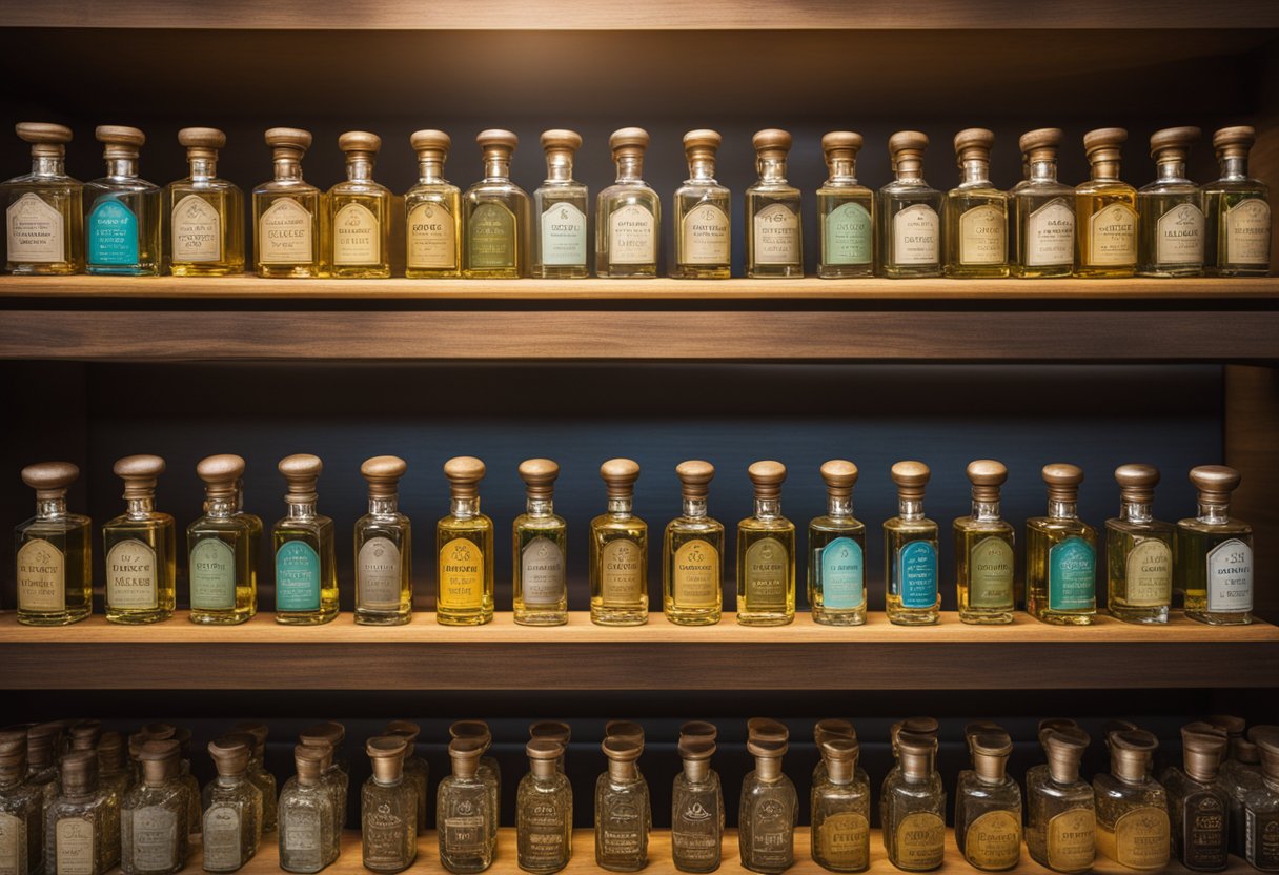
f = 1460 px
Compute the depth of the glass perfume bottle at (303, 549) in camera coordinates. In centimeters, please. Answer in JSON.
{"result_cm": 94.1}
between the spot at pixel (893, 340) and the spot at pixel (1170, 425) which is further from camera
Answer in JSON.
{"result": "spot at pixel (1170, 425)"}
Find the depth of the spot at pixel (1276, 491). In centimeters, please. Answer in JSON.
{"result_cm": 97.5}
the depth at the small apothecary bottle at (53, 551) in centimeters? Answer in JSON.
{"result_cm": 93.3}
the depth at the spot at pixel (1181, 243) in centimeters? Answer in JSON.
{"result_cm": 93.5}
